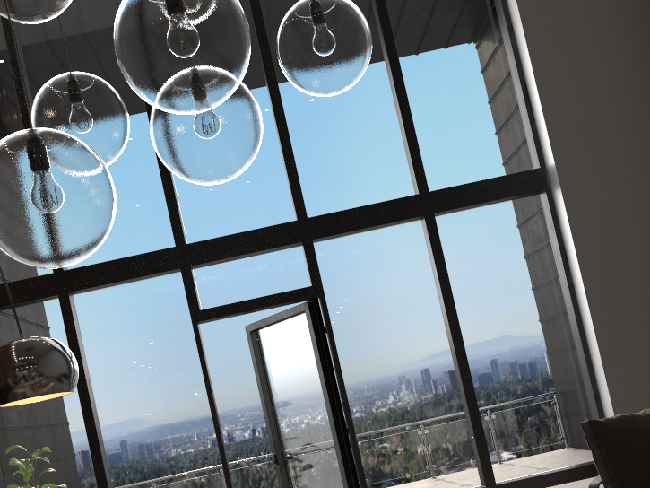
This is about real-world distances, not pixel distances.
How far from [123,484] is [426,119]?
3.32m

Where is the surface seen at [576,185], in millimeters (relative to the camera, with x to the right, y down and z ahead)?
(1673, -373, 5464)

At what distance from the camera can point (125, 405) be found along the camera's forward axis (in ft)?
17.3

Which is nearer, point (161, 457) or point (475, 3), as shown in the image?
point (161, 457)

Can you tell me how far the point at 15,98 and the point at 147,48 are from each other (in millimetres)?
4780

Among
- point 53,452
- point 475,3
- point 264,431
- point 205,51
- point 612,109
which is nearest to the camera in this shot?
point 205,51

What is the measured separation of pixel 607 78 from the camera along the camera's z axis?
5.62 metres

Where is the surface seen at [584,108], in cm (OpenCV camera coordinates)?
(173, -88, 557)

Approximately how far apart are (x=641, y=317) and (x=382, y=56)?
8.30ft

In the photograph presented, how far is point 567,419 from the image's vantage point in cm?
540

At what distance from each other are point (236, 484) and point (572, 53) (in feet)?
21.1

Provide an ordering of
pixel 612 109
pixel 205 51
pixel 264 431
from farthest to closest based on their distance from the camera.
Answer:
pixel 264 431 > pixel 612 109 > pixel 205 51

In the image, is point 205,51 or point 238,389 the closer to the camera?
point 205,51

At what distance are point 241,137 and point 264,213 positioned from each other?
3.96m

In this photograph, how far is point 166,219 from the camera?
5547 mm

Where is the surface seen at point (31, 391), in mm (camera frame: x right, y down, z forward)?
(-975, 484, 2523)

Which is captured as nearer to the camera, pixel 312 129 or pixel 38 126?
pixel 38 126

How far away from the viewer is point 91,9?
5827mm

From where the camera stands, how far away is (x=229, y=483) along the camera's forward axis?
16.7ft

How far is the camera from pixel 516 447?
535cm

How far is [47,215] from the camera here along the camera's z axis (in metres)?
1.27

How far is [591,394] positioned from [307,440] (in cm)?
200

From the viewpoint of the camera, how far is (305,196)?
18.5 feet
